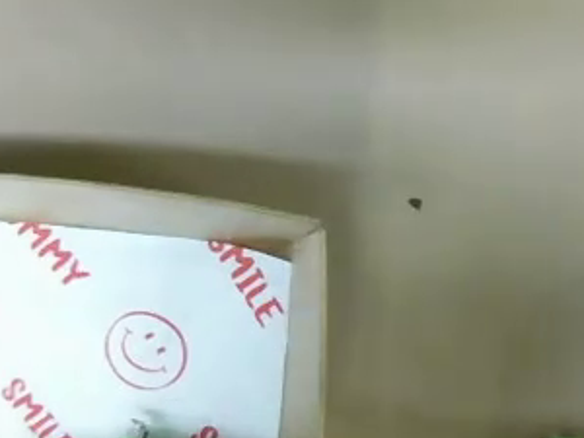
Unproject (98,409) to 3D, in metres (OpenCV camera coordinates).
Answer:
(-0.043, 0.042, 0.149)

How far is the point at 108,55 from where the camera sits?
13.9cm

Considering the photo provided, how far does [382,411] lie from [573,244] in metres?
0.052

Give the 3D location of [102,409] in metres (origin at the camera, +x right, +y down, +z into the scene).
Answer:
(-0.042, 0.042, 0.149)

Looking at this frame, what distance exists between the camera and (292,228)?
0.450ft

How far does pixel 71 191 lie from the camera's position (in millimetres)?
137

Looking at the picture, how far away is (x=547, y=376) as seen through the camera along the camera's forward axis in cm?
13.8

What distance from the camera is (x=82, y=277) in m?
0.145

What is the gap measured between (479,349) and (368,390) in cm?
2.4

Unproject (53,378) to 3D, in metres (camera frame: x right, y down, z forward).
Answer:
(-0.054, 0.035, 0.149)

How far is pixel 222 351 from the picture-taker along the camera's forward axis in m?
0.144

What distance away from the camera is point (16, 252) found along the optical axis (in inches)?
5.74

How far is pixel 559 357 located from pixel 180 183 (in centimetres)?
8.6

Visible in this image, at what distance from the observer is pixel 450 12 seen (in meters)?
0.132

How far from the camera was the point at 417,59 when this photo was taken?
133 mm

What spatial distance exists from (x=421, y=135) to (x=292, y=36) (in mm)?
32

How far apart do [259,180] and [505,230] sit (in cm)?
5.0
